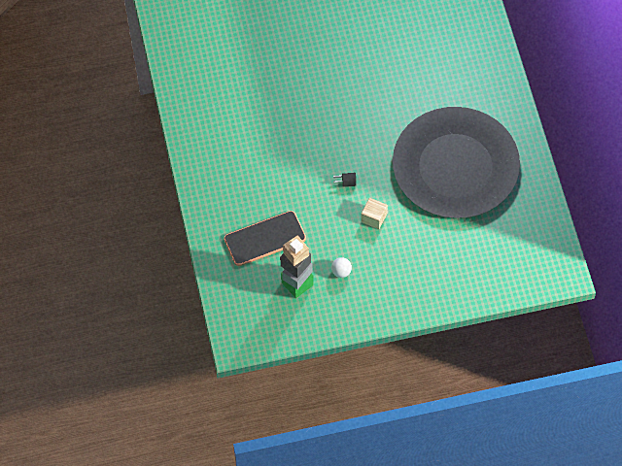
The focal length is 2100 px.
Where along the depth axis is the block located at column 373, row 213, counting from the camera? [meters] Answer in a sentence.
It's about 4.18 m away.
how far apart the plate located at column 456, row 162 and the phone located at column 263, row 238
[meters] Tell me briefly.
Approximately 0.43 m.
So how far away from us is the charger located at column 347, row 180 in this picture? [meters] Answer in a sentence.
It's roughly 4.23 m from the lens.
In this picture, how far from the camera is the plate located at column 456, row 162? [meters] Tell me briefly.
4.27 m from the camera.
